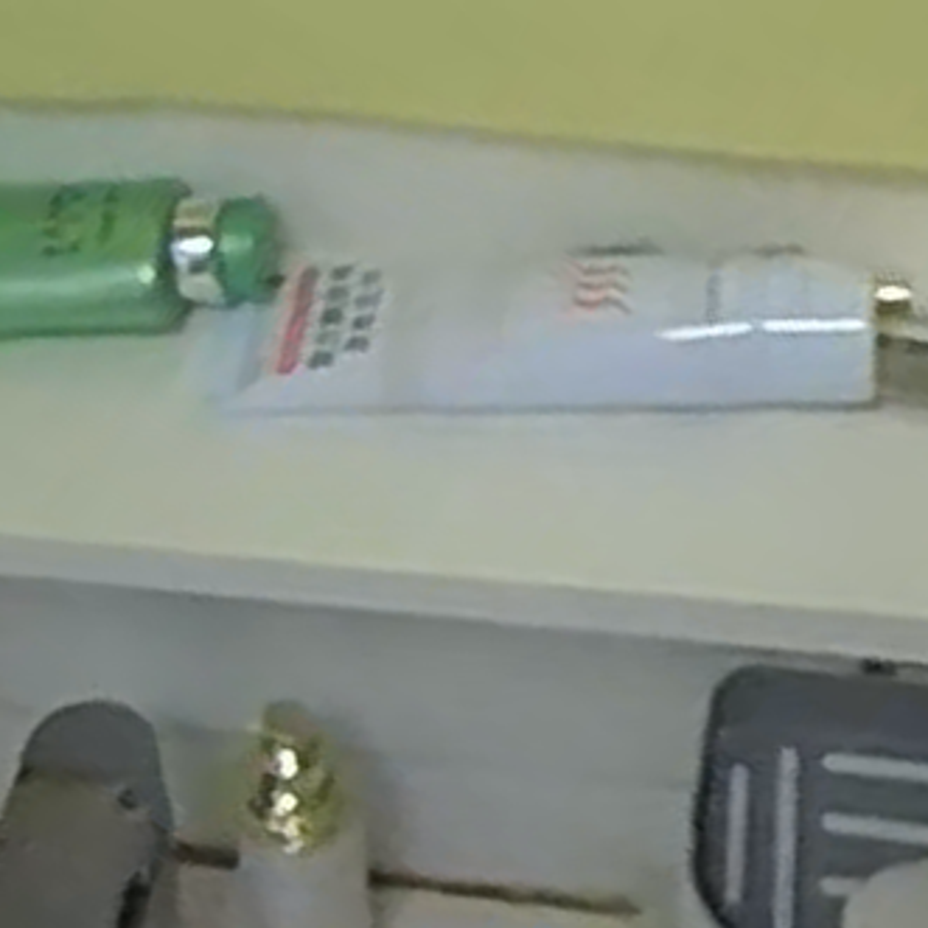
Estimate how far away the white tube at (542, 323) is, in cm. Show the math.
Opposite edges: (216, 336), (876, 328)
Real span ≈ 15.5 cm
Apparent span = √((876 - 216)² + (336 - 328)²) = 660 px
Focal length ≈ 2220 px
Distance from the camera = focal length · real span / apparent span = 2220 · 15.5 / 660 = 52.1 cm
